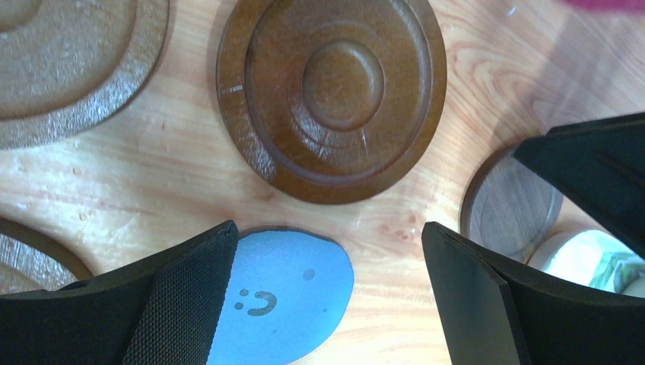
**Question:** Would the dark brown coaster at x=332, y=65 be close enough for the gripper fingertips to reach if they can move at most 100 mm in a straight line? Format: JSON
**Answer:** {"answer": true}

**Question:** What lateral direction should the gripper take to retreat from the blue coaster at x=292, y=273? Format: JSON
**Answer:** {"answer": "right"}

